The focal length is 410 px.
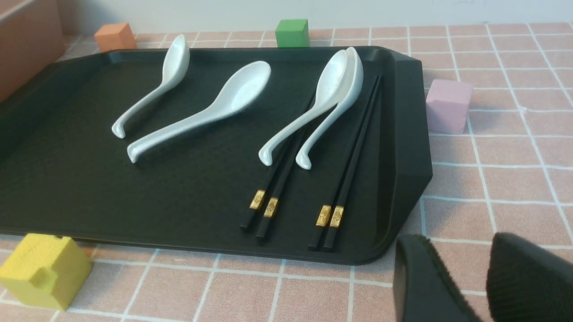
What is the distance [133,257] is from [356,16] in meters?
0.430

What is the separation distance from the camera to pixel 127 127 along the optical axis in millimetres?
436

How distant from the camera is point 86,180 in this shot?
0.384m

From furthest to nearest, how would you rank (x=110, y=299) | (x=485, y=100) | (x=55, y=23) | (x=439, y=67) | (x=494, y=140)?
(x=55, y=23) > (x=439, y=67) > (x=485, y=100) > (x=494, y=140) > (x=110, y=299)

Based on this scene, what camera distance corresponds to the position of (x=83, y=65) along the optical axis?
52.8cm

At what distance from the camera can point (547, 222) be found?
29.1 centimetres

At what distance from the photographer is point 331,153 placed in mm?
365

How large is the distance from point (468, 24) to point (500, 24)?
37mm

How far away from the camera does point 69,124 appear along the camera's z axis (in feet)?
1.520

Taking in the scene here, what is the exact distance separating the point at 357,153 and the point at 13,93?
414 millimetres

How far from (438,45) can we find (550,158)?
0.227 m

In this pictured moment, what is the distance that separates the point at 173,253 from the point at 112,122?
0.216m

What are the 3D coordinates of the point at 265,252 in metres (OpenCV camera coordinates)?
(-0.021, 0.058, 0.282)

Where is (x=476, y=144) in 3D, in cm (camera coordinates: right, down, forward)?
(16.1, -2.1, 36.2)

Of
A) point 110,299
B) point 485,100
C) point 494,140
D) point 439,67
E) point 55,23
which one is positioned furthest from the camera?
point 55,23

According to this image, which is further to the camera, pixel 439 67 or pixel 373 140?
pixel 439 67

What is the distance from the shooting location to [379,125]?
38.5 cm

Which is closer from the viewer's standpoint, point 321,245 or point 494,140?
point 321,245

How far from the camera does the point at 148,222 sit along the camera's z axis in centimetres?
33.3

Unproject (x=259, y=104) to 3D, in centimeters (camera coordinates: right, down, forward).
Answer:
(-3.9, -6.9, 44.2)

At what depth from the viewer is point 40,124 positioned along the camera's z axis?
46.0 centimetres

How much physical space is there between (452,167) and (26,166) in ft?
1.349

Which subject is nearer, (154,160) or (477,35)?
(154,160)
